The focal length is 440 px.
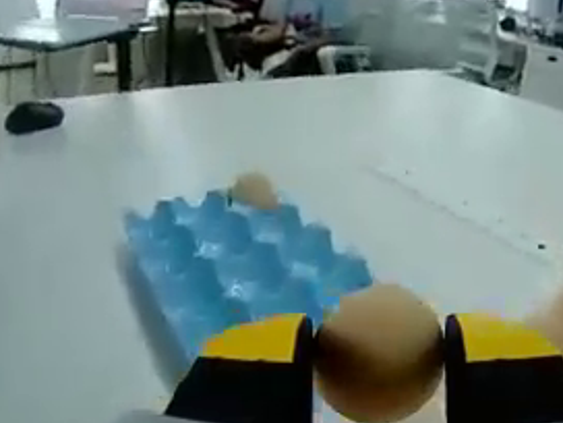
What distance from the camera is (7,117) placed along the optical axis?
22.28 inches

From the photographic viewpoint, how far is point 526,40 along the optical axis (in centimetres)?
241.6

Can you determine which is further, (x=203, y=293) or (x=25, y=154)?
(x=25, y=154)

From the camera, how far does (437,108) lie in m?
0.791

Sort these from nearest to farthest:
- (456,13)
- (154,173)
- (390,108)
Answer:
(154,173), (390,108), (456,13)

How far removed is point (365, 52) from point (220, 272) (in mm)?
1960

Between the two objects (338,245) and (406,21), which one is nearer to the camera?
(338,245)

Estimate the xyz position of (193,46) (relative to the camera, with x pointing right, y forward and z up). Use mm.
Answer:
(-523, 2303, 890)

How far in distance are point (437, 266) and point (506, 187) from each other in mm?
211

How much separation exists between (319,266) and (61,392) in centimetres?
20.1

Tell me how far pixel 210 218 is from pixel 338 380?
25.5 cm

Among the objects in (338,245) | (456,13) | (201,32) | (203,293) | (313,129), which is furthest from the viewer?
(201,32)

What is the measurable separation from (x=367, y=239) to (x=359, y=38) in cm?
192.4

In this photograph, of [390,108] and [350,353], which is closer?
[350,353]

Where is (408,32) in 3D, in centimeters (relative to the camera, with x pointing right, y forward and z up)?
(61.0, 193.2, 87.0)

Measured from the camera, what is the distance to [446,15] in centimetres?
182.4

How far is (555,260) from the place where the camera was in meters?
0.360

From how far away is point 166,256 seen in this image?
1.029ft

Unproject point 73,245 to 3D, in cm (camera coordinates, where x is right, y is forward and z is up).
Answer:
(-19.0, 36.7, -3.9)

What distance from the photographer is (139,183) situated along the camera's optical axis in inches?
18.82

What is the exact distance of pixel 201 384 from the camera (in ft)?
0.298

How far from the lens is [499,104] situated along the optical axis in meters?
0.843

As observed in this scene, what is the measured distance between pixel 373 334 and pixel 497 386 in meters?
0.038
